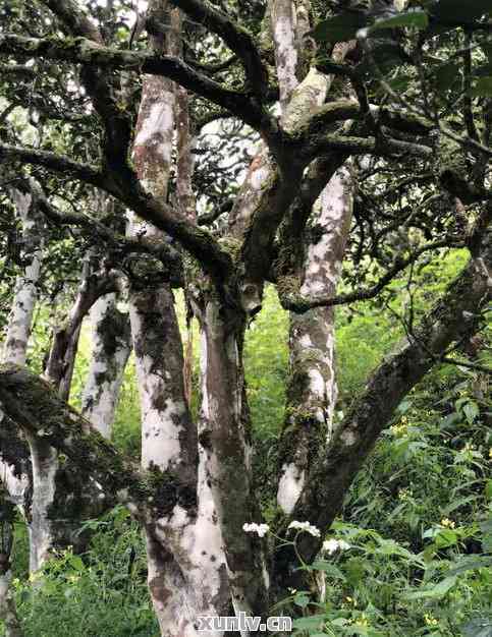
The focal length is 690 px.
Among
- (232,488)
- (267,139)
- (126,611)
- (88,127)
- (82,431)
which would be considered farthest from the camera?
(88,127)

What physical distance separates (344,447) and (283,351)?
4991 mm

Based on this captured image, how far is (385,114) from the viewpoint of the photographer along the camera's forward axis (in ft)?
6.91

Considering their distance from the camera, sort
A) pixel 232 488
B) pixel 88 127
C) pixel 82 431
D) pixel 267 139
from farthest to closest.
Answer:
pixel 88 127 → pixel 82 431 → pixel 232 488 → pixel 267 139

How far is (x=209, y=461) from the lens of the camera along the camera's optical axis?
265 centimetres

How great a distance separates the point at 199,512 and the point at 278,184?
4.84ft

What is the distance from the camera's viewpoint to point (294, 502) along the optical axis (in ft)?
10.3

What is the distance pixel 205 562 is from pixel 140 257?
148 centimetres

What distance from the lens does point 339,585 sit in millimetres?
3578

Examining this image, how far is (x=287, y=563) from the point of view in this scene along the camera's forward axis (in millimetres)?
2859

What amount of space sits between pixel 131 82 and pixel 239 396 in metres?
1.43

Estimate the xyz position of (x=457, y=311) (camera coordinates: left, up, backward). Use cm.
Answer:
(-81, 3, -262)

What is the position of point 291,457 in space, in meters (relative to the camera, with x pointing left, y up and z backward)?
(-0.22, -0.67, -3.32)

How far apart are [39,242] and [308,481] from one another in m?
2.69

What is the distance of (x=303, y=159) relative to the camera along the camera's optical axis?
2.32 metres

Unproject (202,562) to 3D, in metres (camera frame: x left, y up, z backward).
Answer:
(0.19, -1.06, -2.98)

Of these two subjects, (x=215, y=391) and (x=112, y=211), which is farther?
(x=112, y=211)

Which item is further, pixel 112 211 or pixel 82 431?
pixel 112 211

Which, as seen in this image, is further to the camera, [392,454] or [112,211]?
[112,211]

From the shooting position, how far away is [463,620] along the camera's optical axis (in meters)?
2.71

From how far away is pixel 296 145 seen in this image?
2264 mm

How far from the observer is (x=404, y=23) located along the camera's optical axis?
2.41ft

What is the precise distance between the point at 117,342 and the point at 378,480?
96.8 inches
